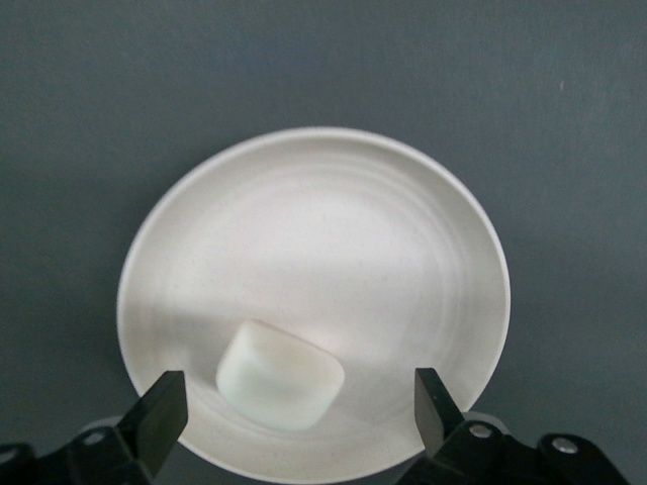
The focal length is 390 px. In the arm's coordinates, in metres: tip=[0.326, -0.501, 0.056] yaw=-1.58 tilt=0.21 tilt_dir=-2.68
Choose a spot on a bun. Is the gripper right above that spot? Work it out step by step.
Bun: pixel (280, 376)
Where the gripper would land: (297, 327)
Error right in the image: about -0.011 m
Error up in the image: about -0.030 m
Image right, in the arm's axes = (cos(yaw), sin(yaw)) = (cos(-1.58), sin(-1.58)) = (-0.009, -1.000)
Image up, in the arm's axes = (-sin(yaw), cos(yaw)) = (1.000, -0.009)
Move = error right * image right + error up * image up = -0.011 * (-0.009, -1.000) + (-0.030) * (1.000, -0.009) = (-0.030, 0.011) m
New position = tip + move = (0.326, -0.501) + (-0.030, 0.011) = (0.296, -0.490) m
Distance to move = sqrt((-0.030)^2 + 0.011^2) = 0.032 m
Lined up (within 0.02 m)? 0.032 >= 0.02, so no
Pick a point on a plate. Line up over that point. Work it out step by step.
Plate: pixel (313, 223)
Where the gripper would land: (297, 327)
Error right in the image: about 0.011 m
Error up in the image: about 0.060 m
Image right, in the arm's axes = (cos(yaw), sin(yaw)) = (cos(-1.58), sin(-1.58)) = (-0.009, -1.000)
Image up, in the arm's axes = (-sin(yaw), cos(yaw)) = (1.000, -0.009)
Move = error right * image right + error up * image up = 0.011 * (-0.009, -1.000) + 0.060 * (1.000, -0.009) = (0.060, -0.012) m
New position = tip + move = (0.326, -0.501) + (0.060, -0.012) = (0.386, -0.513) m
Distance to move = sqrt(0.060^2 + (-0.012)^2) = 0.061 m
Lined up before moving (within 0.02 m)? 0.061 >= 0.02, so no
